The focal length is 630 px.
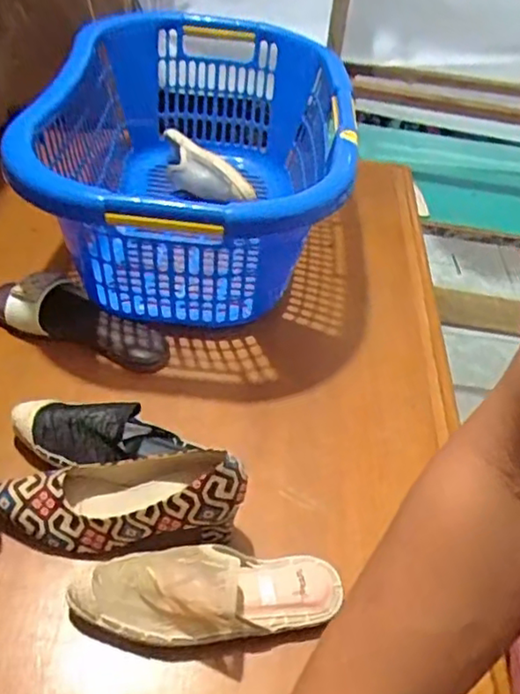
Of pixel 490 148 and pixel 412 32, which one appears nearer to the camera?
pixel 412 32

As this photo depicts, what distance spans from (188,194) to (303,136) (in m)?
0.210

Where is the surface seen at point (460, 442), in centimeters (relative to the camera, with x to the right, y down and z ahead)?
(10.3, 4.9, 32.3)

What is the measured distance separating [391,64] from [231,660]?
1156 millimetres

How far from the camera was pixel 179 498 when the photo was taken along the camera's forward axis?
55.8cm

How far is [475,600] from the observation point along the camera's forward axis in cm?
30.2

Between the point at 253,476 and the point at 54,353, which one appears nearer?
the point at 253,476

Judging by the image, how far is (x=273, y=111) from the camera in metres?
1.110

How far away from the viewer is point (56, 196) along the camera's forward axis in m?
0.652

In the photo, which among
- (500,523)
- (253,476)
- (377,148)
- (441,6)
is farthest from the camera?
(377,148)

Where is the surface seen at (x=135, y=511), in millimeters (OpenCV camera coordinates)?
(-112, 149, 573)

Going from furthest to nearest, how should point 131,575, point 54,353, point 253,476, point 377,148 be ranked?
point 377,148 → point 54,353 → point 253,476 → point 131,575

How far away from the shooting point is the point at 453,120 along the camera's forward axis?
53.83 inches

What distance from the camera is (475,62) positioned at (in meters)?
1.325

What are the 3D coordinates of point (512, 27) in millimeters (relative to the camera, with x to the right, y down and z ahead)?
(517, -654, 1303)

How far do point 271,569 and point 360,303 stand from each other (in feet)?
1.531

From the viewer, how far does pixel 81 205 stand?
656 mm

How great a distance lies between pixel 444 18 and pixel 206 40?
0.522 m

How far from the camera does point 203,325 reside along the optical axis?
826 millimetres

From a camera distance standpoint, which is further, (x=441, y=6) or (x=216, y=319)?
(x=441, y=6)

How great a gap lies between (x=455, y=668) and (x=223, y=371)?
1.711 feet

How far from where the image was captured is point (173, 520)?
568mm

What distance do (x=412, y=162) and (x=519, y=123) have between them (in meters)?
0.256
